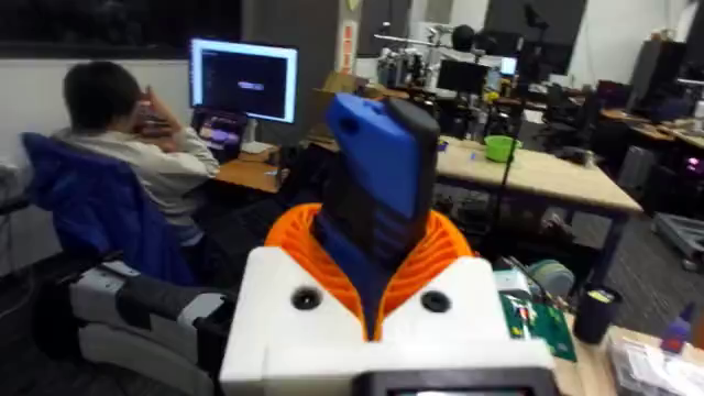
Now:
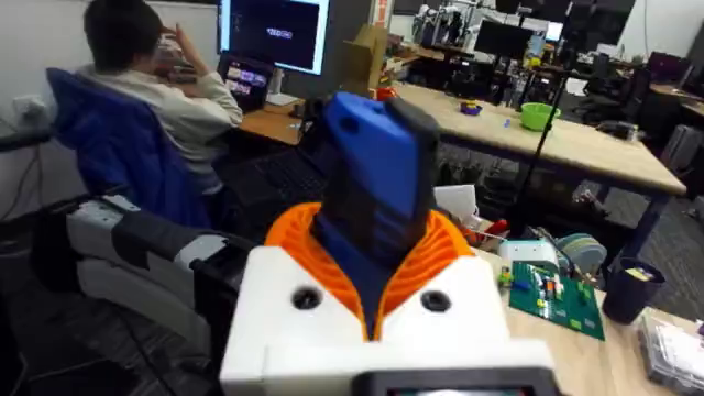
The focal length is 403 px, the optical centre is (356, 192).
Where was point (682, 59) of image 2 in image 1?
[626, 86]
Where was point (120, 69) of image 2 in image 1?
[97, 130]
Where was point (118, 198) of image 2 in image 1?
[117, 264]
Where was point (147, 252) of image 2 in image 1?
[150, 314]
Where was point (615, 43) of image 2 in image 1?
[565, 73]
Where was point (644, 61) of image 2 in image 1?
[592, 88]
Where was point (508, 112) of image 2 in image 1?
[474, 146]
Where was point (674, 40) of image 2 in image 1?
[617, 68]
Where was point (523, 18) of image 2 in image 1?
[477, 56]
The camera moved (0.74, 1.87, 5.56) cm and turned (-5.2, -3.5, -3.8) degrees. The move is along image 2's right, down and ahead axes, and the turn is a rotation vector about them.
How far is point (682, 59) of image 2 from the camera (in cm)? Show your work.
Same point in image 1: (626, 86)
Lens distortion: small
Corrected for the turn = (626, 86) rotated by (5.2, 3.5, 3.8) degrees = (680, 61)
Shift in x = 680 - 682 = -2 px, too small to triangulate
Depth ≈ 526.9 cm
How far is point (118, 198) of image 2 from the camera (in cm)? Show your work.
Same point in image 1: (117, 264)
Lens distortion: small
Corrected for the turn = (117, 264) rotated by (5.2, 3.5, 3.8) degrees = (148, 211)
Shift in x = 148 - 118 = 30 px
Pixels from centre = 148 - 356 = -208 px
Depth = (focal length · move right - pixels from centre · move ahead) / shift = (403 · 0.74 - (-208) · 5.56) / 30 = (298.22 - (-1156.48)) / 30 = 1454.7 / 30 = 48.5 cm
